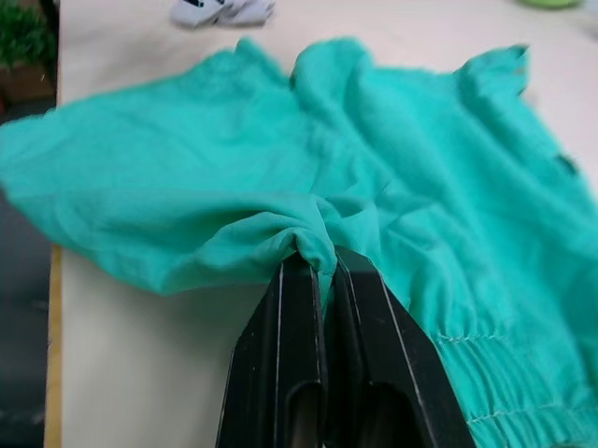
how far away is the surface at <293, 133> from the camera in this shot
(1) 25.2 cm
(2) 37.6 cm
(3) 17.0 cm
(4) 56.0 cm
(1) 25.2 cm
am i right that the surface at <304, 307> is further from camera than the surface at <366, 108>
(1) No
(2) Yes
(1) No
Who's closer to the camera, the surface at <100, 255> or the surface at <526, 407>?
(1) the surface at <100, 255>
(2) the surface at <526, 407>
(2) the surface at <526, 407>
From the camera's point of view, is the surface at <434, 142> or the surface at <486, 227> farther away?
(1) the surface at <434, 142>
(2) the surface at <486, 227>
(1) the surface at <434, 142>
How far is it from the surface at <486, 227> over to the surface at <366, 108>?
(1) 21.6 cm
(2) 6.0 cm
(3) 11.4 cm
(3) 11.4 cm
